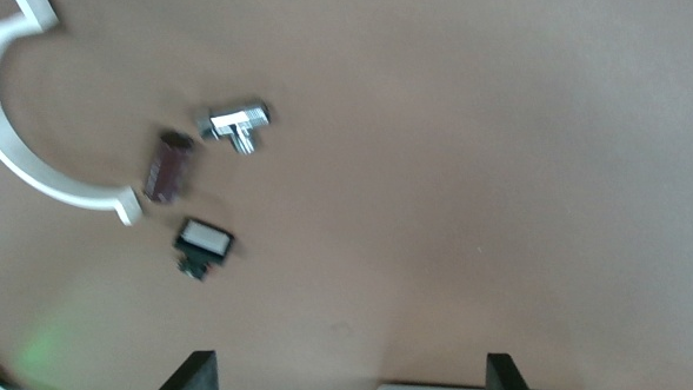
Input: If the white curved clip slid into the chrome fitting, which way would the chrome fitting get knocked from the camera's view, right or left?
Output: right
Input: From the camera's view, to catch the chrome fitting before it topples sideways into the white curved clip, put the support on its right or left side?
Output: left
